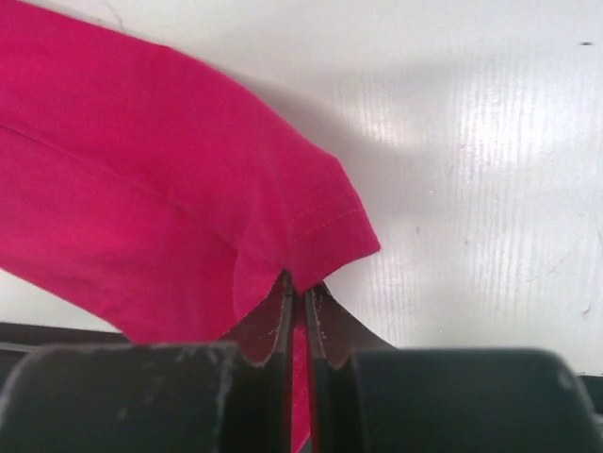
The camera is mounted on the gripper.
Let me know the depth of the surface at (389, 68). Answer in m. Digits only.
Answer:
0.201
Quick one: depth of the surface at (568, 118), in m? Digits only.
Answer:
0.184
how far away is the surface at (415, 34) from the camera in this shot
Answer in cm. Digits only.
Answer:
19.3
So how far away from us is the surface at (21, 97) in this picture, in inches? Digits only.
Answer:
9.7
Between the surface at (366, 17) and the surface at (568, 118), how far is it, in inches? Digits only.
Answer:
4.7
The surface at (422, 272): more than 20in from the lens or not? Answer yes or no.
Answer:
no
